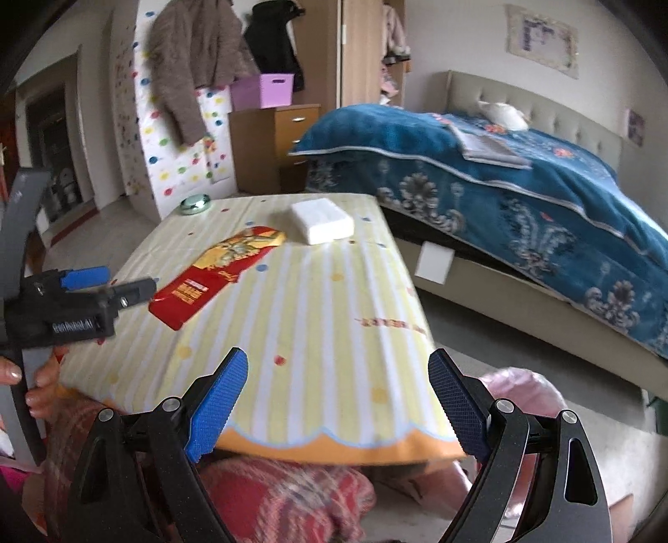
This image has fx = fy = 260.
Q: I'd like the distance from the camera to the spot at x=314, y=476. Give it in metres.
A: The spot at x=314, y=476 sits about 0.155 m away.
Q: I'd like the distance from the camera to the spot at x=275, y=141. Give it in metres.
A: The spot at x=275, y=141 sits about 1.233 m away.
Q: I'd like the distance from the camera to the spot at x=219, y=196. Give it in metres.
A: The spot at x=219, y=196 sits about 1.520 m away.
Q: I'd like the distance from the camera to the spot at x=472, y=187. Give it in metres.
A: The spot at x=472, y=187 sits about 0.446 m away.
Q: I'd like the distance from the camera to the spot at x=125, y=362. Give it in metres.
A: The spot at x=125, y=362 sits about 0.190 m away.
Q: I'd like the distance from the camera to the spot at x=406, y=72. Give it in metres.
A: The spot at x=406, y=72 sits about 1.733 m away.
